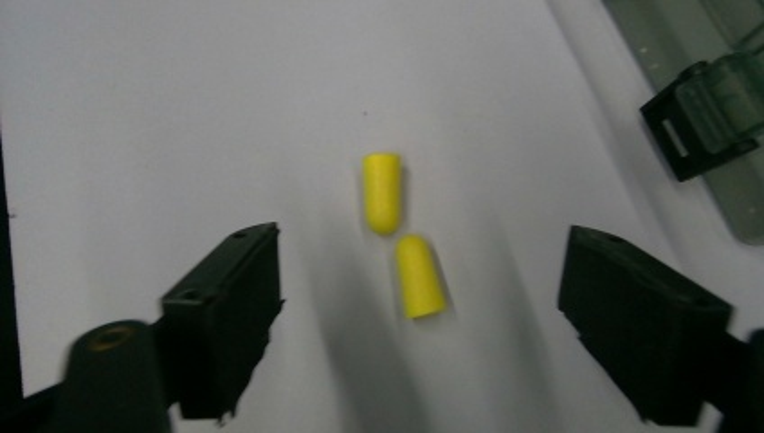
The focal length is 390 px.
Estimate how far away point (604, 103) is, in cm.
13.4
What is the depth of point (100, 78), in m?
0.15
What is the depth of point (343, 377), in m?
0.12
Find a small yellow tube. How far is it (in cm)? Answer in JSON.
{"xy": [420, 282], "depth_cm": 11.2}
